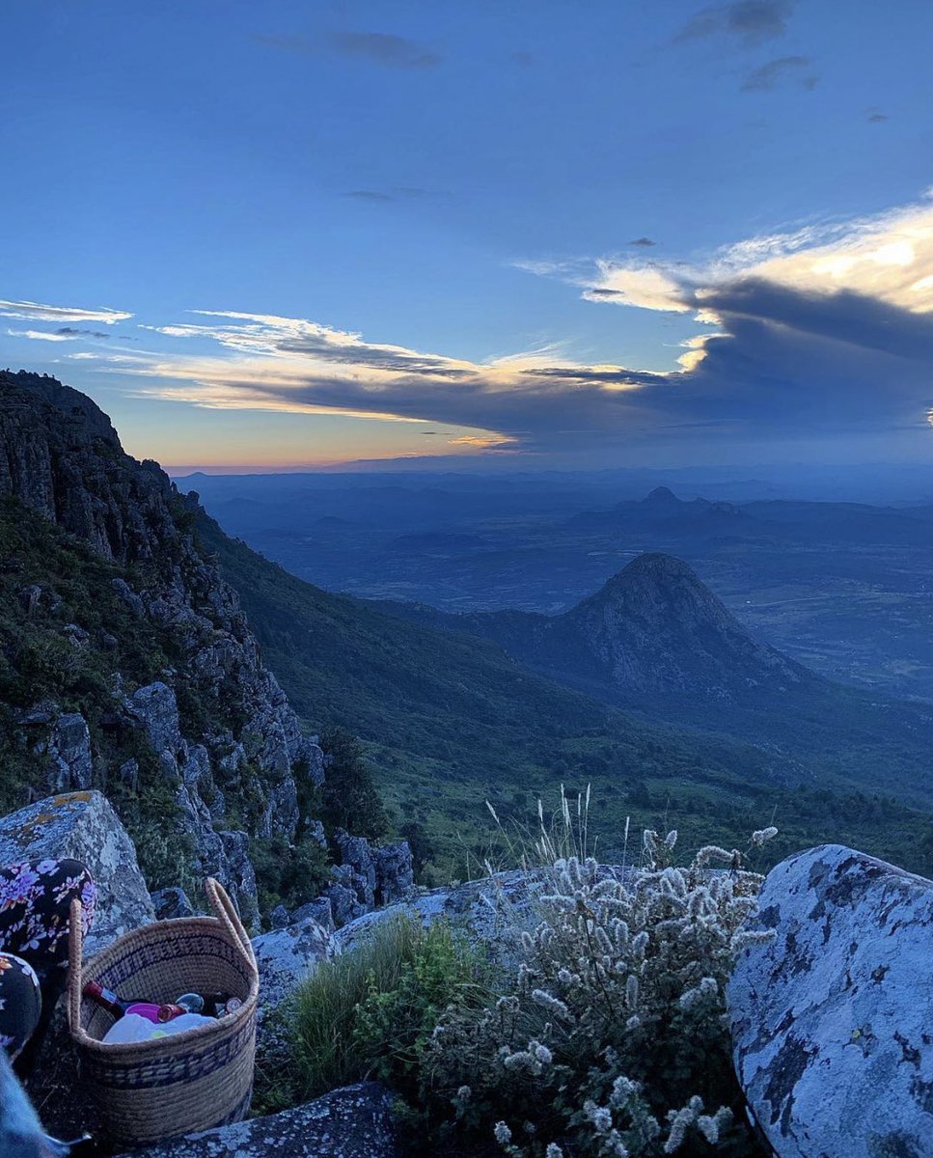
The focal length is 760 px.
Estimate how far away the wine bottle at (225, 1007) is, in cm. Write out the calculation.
Opposite edges: (204, 1005), (241, 1005)
Physical size ~ 16.8 cm
Apparent size = 241 - 204 = 37 px
Distance from the camera = focal length * physical size / apparent size = 760 * 16.8 / 37 = 345.1 cm
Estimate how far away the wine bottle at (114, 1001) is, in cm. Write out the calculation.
Opposite edges: (81, 992), (158, 1020)
Physical size ~ 33.9 cm
Apparent size = sqrt((158 - 81)**2 + (1020 - 992)**2) = 82 px
Distance from the camera = focal length * physical size / apparent size = 760 * 33.9 / 82 = 314.2 cm
